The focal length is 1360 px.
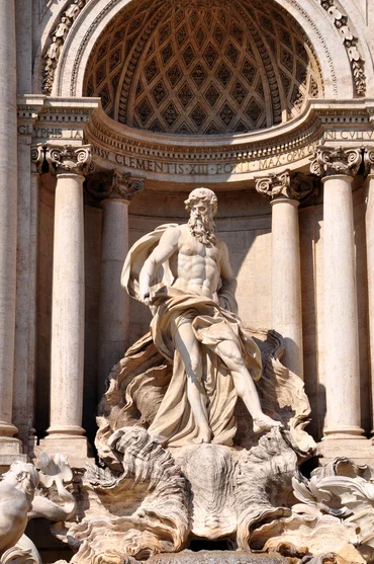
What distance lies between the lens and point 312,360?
23308 millimetres

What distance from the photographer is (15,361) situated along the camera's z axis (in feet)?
70.0

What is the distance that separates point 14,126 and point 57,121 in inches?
32.2

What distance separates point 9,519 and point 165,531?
3424mm

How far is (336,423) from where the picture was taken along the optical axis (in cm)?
2166

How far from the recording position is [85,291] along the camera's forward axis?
2362cm

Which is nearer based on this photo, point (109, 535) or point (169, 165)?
point (109, 535)

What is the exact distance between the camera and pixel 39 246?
2253cm

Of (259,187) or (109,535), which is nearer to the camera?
(109,535)

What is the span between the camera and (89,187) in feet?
77.6

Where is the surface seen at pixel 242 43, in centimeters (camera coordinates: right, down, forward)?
(98, -425, 2417)

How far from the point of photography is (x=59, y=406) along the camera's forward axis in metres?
21.3

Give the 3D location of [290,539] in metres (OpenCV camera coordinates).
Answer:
(1.49, 3.68, 19.44)

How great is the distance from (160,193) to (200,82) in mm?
2143

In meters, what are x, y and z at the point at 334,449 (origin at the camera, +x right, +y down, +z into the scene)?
(2.31, 2.62, 21.34)

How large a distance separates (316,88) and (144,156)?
3247mm

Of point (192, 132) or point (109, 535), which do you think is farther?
point (192, 132)

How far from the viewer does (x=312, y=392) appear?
76.1ft

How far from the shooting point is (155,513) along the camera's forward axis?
64.1 feet

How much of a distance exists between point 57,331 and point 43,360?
0.99m

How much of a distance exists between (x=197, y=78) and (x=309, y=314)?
4.77 m
